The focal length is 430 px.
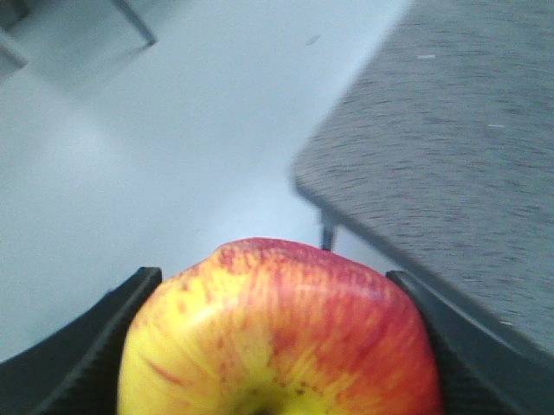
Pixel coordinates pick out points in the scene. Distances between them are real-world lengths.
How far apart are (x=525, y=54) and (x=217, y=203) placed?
3.255 feet

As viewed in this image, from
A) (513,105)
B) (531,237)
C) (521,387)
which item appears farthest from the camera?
(513,105)

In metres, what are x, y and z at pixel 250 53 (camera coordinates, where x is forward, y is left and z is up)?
(1.384, 0.083, 0.447)

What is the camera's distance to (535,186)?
282 mm

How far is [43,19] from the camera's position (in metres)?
1.50

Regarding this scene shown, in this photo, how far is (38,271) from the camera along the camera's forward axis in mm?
1226

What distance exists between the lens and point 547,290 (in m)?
0.26

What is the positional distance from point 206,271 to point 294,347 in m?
0.02

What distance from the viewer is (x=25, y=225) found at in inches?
50.22

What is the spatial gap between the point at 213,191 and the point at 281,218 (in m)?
0.22

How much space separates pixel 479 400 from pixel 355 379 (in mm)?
21

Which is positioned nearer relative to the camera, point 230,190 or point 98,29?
point 230,190

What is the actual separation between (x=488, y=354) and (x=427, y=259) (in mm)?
202

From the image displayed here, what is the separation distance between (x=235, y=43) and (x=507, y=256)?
50.37 inches

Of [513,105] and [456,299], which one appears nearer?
[456,299]

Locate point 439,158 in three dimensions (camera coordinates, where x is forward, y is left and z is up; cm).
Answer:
(29.5, -11.2, 2.2)

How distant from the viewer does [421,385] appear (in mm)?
82

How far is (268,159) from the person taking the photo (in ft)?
4.13

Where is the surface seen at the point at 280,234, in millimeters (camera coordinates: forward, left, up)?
(1186, -13, -121)

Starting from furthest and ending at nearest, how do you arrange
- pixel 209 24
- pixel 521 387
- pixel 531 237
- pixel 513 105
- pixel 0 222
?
1. pixel 209 24
2. pixel 0 222
3. pixel 513 105
4. pixel 531 237
5. pixel 521 387

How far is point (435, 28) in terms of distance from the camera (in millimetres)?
333

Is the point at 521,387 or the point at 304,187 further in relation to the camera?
the point at 304,187

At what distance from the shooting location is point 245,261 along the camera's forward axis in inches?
3.52
